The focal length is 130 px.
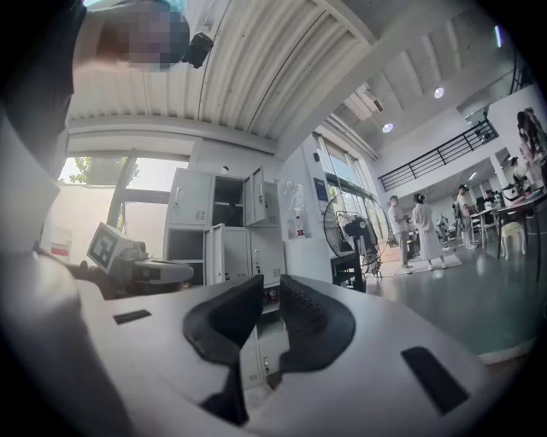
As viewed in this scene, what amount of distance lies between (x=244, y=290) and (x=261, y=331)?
4.617 ft

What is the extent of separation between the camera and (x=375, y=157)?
186.03 inches

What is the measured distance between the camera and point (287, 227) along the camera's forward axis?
125.1cm

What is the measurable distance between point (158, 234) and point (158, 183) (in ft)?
2.25

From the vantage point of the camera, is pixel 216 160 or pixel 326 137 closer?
pixel 216 160

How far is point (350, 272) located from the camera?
171.5cm

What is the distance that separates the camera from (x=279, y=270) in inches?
40.10

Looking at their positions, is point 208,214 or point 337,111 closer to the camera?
point 208,214

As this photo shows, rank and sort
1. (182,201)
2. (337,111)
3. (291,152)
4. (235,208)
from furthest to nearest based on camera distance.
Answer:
(337,111), (291,152), (235,208), (182,201)

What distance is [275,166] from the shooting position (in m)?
1.96

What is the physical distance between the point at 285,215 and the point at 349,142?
4868 millimetres

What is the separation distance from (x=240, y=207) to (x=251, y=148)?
1.24 metres

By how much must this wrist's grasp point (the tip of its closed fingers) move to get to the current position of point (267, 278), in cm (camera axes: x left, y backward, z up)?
(3.9, -83.9, -44.2)

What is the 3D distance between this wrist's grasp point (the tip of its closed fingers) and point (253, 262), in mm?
883

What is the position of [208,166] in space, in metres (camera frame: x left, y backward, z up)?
(0.777, -1.425, 0.590)

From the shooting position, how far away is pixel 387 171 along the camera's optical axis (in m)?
4.24

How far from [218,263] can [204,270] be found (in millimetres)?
192

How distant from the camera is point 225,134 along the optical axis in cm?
153.5

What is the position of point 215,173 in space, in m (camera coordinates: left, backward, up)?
(0.474, -0.994, 0.345)

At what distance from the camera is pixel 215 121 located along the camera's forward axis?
1.46 meters

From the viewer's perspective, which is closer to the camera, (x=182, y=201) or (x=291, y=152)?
(x=182, y=201)

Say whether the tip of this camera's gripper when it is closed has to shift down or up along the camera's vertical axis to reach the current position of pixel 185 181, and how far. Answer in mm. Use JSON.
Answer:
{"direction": "up", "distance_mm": 311}

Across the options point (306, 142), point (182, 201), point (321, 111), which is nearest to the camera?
point (182, 201)

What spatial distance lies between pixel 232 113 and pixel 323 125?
10.908 ft

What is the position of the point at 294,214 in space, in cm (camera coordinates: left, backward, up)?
(-21.8, -130.1, 0.6)

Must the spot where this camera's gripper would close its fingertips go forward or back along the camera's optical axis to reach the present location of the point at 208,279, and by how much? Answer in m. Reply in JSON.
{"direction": "forward", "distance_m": 0.633}

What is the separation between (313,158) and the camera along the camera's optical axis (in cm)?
252.4
